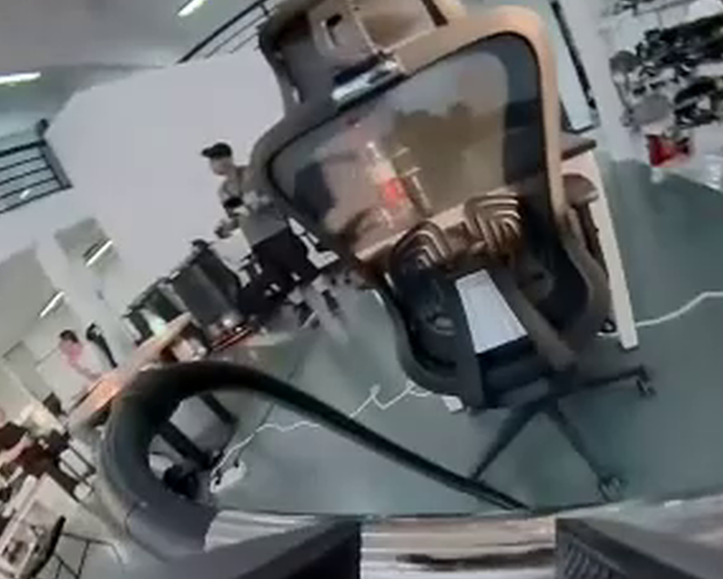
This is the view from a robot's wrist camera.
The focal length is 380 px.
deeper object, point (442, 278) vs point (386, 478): point (386, 478)
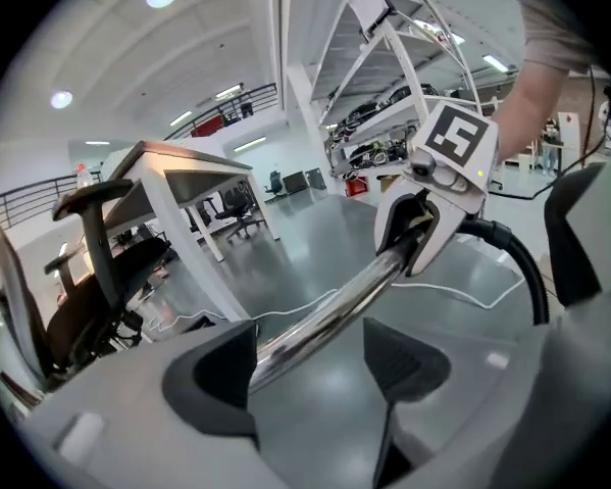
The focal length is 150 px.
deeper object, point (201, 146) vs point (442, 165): point (201, 146)
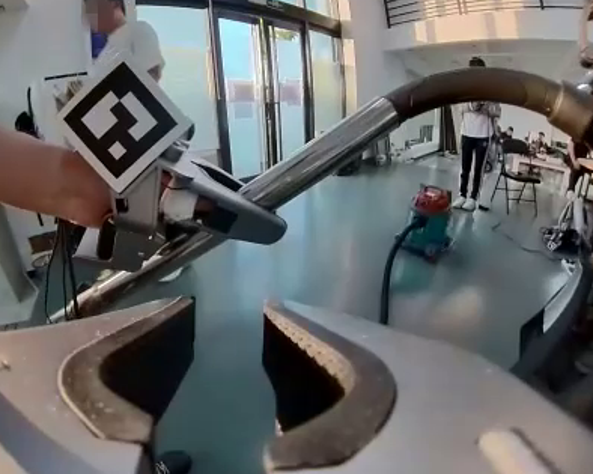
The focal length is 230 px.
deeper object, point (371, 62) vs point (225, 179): point (371, 62)
